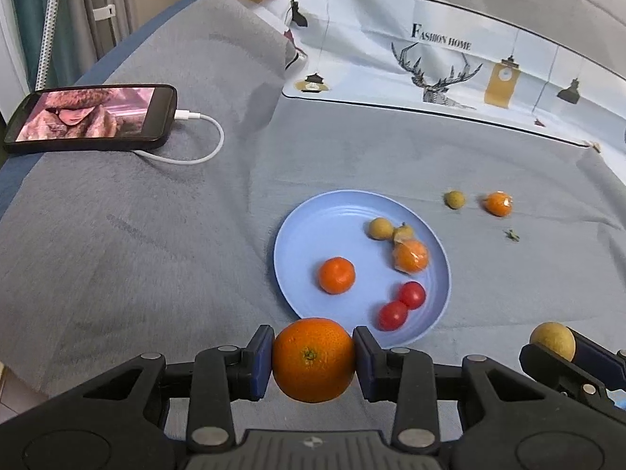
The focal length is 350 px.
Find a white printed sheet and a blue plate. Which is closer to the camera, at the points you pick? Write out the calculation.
White printed sheet: at (443, 70), depth: about 59.9 cm
Blue plate: at (325, 221), depth: about 41.0 cm
Depths: 41.0 < 59.9
Closer to the camera: blue plate
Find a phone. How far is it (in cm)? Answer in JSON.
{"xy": [94, 118], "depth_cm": 23.6}
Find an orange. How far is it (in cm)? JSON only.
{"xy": [313, 359], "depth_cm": 12.4}
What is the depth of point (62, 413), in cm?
5.6
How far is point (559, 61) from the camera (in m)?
0.52
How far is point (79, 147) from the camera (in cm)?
22.5
